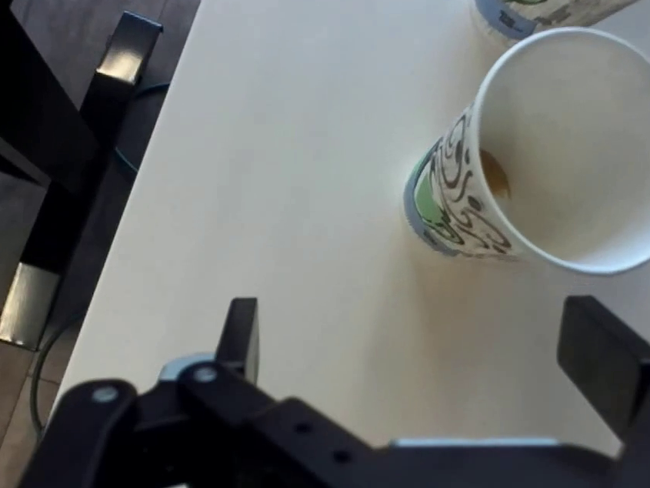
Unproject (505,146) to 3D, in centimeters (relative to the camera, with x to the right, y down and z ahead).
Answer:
(9.3, -5.0, 29.4)

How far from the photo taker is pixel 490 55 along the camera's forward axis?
1.069ft

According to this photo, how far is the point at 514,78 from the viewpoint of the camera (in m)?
0.228

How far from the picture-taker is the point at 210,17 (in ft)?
0.972

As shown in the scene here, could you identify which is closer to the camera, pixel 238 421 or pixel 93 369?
pixel 238 421

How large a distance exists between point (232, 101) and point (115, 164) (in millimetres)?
906

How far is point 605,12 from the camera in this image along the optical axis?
0.890ft

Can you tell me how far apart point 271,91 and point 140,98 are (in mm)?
941

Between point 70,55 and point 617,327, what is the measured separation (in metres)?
1.235

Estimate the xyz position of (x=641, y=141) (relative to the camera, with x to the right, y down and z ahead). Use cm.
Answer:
(12.5, -4.1, 22.8)

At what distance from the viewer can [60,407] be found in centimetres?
9.9

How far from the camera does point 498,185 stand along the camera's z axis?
309 millimetres

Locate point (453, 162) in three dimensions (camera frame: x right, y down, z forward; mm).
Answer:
(49, -31, 219)

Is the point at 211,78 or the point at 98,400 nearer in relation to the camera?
the point at 98,400

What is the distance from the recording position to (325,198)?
0.299 metres

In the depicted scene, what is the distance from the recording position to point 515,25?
301 mm

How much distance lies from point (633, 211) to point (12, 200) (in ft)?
3.728

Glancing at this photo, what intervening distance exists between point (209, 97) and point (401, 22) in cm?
11.5

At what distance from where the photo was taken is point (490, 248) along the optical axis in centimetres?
22.7

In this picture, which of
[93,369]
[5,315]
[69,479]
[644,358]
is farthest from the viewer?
[5,315]

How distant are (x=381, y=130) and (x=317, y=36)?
6.2cm

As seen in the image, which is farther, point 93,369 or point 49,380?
point 49,380

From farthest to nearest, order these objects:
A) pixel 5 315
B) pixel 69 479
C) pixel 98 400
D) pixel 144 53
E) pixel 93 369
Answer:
pixel 144 53
pixel 5 315
pixel 93 369
pixel 98 400
pixel 69 479
